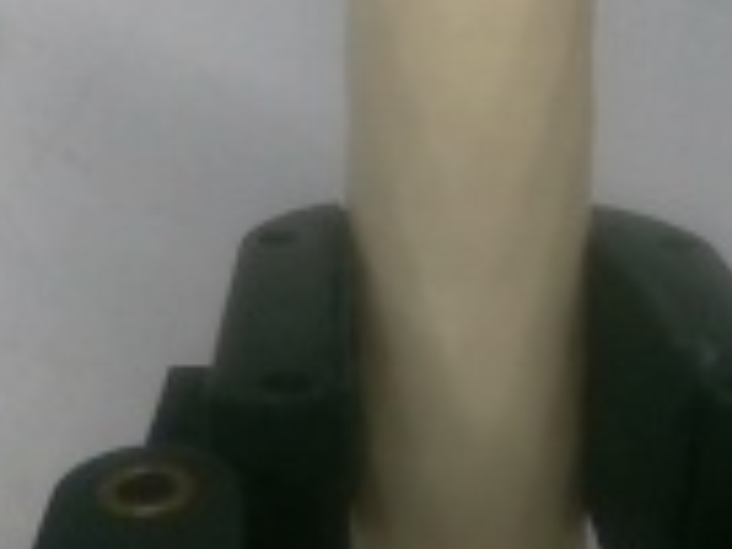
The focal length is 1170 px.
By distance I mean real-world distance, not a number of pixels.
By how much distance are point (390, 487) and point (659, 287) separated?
0.088 feet

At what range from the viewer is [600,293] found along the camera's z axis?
0.094 meters

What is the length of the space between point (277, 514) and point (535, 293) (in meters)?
0.028

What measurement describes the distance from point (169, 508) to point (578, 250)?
0.135 ft

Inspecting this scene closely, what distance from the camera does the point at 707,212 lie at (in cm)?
17.7

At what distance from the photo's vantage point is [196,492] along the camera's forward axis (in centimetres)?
7.2

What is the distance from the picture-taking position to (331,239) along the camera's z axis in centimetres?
10.0

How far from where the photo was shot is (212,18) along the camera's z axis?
0.193 metres

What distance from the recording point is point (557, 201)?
0.302 ft

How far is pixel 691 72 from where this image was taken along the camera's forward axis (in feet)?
0.624

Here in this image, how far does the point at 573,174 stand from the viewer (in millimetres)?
93

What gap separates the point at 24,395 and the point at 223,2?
74 millimetres

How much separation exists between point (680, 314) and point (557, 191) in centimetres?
1.5

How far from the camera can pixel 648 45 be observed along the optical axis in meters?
0.192

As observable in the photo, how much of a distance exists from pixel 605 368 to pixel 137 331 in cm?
8.9

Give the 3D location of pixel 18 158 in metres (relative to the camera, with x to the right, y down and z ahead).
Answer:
(-0.053, -0.018, 0.179)

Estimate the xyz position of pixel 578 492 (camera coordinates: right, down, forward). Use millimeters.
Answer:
(18, 18, 98)

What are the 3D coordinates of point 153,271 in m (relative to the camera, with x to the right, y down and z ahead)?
(-0.031, 0.000, 0.170)
